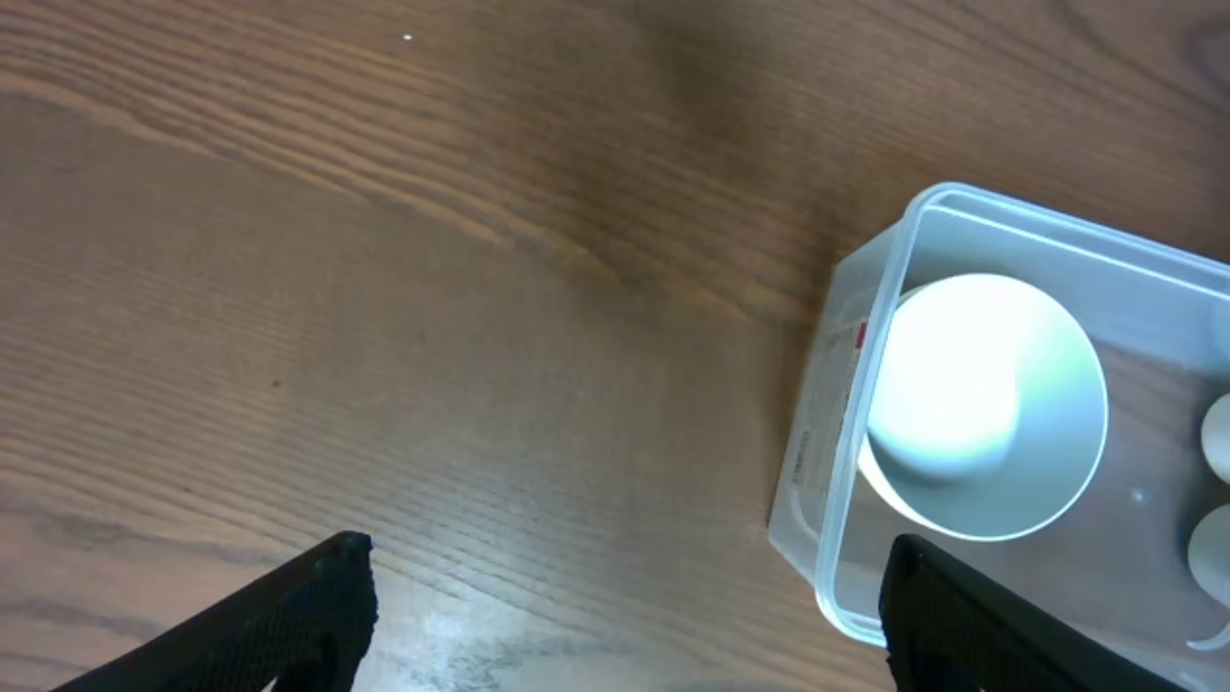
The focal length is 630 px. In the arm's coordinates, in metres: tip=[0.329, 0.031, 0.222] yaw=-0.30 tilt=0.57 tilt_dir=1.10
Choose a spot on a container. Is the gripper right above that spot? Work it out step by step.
Container: at (1096, 568)
Spot straight below the gripper: (569, 458)
Error right in the picture ≈ 0.294 m
Error up in the picture ≈ -0.061 m
Picture right, in the arm's axes = (cos(yaw), sin(yaw)) = (cos(-0.30), sin(-0.30)) = (0.955, -0.296)
Picture up, in the arm's axes = (-sin(yaw), cos(yaw)) = (0.296, 0.955)
Move = error right × picture right + error up × picture up = 0.294 × (0.955, -0.296) + (-0.061) × (0.296, 0.955) = (0.263, -0.145) m
Target = tip + move = (0.329, 0.031) + (0.263, -0.145) = (0.592, -0.114) m
Distance to move = √(0.263² + (-0.145)²) = 0.300 m
Lined up (within 0.02 m)? 0.300 ≥ 0.02, so no
